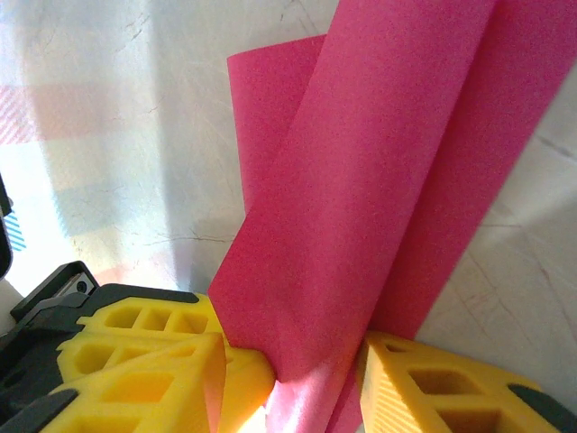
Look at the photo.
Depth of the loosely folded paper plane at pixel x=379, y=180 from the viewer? Approximately 6.7 cm
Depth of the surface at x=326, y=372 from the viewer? Approximately 8.9 cm
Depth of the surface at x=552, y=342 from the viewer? Approximately 6.1 cm
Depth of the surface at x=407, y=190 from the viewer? Approximately 6.6 cm
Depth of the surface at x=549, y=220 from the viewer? Approximately 5.7 cm
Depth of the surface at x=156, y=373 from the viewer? Approximately 7.2 cm
